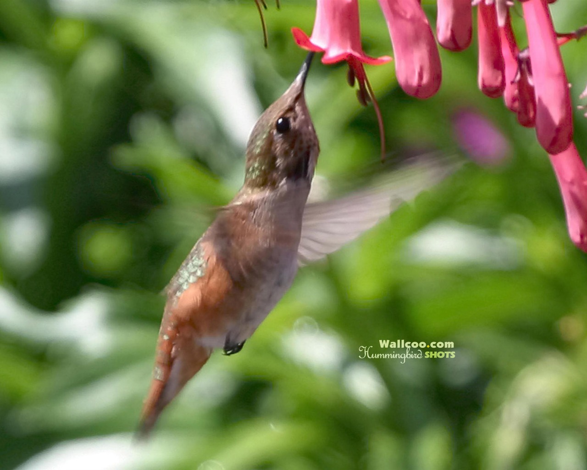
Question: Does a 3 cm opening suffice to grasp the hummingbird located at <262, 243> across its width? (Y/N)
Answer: Y

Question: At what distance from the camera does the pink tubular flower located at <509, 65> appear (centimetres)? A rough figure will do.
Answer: roughly 23 cm

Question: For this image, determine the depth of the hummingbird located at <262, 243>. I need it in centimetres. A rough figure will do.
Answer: roughly 27 cm

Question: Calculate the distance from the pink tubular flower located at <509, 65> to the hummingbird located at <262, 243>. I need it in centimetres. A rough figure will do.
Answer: roughly 7 cm

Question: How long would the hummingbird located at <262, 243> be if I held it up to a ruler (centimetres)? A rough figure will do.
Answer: roughly 8 cm

